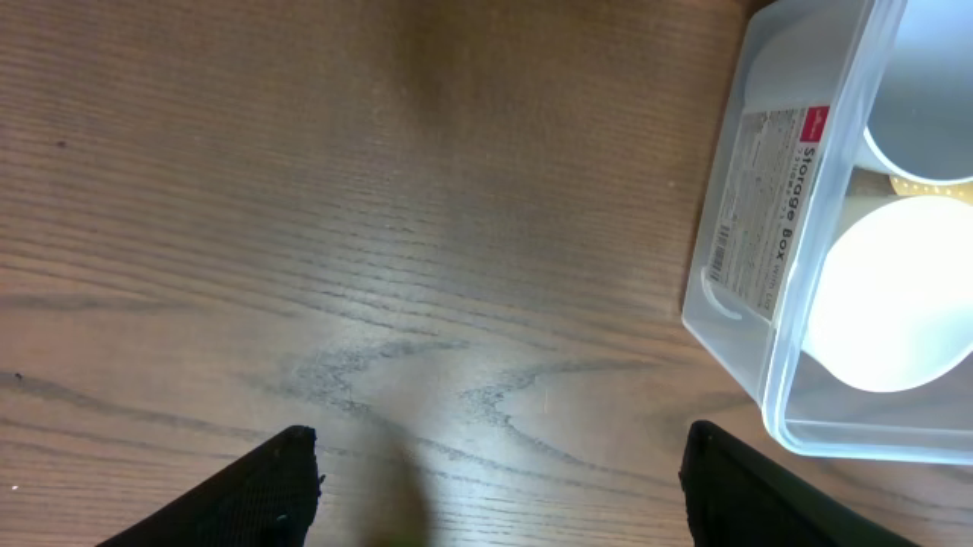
L/R of the container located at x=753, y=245 w.r.t. gripper = right
the white cup left-right relation to gripper = right
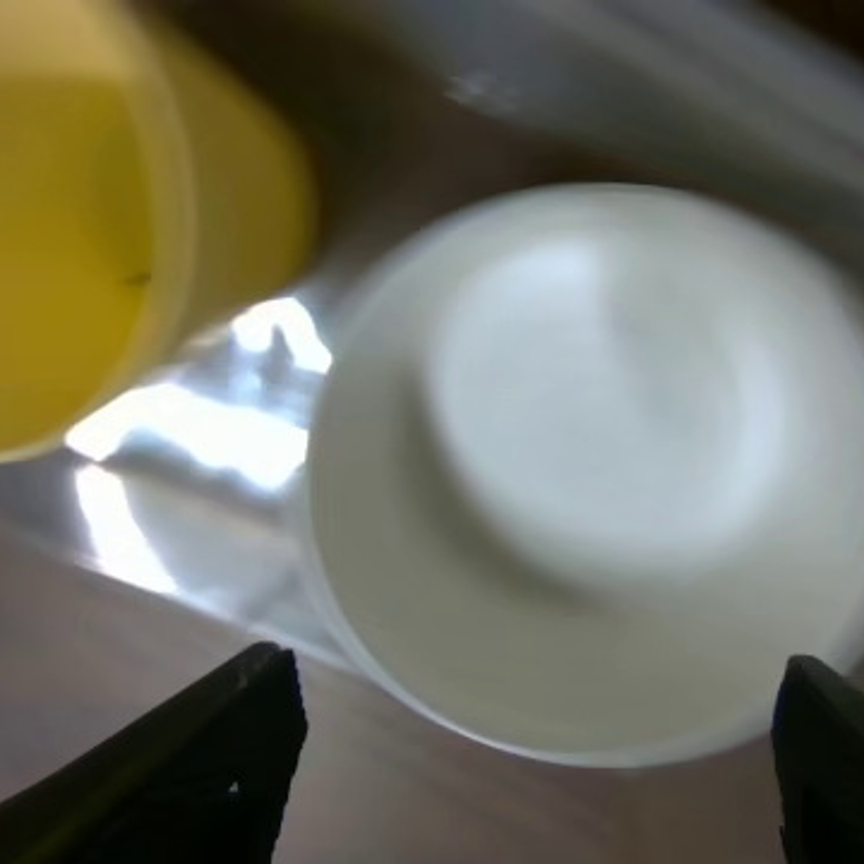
L/R of the bowl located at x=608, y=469 w.r.t. gripper = right
